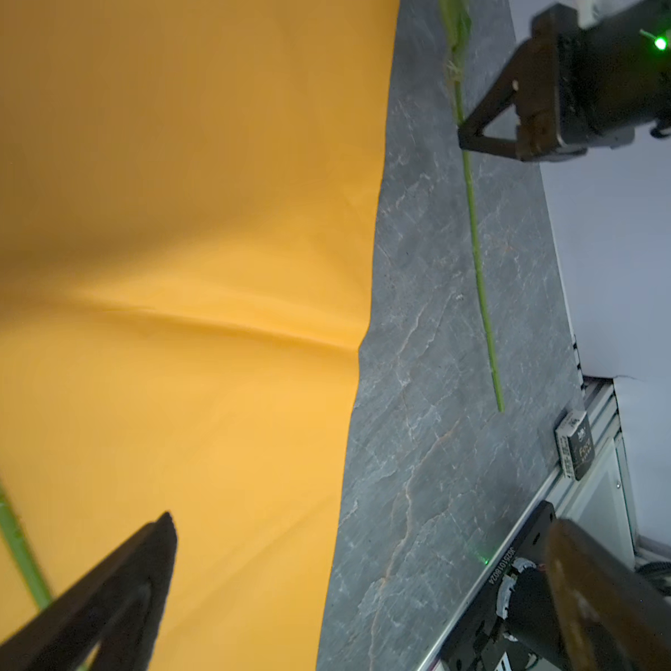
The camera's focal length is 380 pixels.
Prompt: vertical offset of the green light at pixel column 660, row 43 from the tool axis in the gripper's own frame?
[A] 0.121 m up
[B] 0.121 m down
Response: [A] 0.121 m up

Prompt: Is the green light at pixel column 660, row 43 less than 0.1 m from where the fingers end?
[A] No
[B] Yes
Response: [A] No

